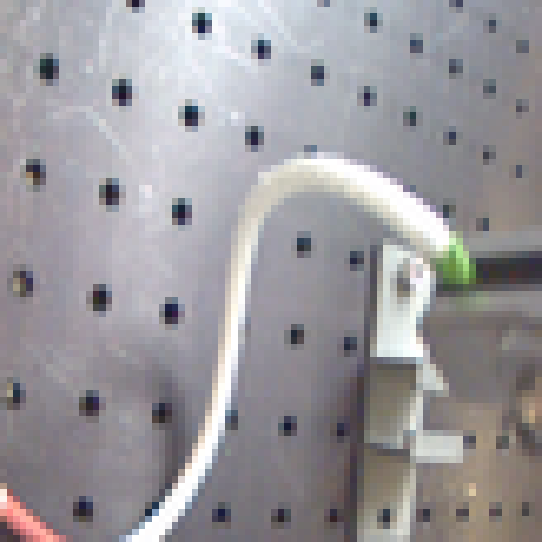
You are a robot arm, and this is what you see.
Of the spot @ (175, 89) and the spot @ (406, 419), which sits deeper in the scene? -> the spot @ (406, 419)
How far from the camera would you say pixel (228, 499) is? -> 0.228 m
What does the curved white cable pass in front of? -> It passes in front of a grey metal panel full of round holes.
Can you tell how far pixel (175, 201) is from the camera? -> 0.221 m
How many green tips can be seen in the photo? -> There is one green tip.
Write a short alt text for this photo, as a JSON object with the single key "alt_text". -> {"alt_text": "A white cable curving across a grey perforated metal panel, beside a pale metal piece with a screw"}
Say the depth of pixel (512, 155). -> 0.312 m
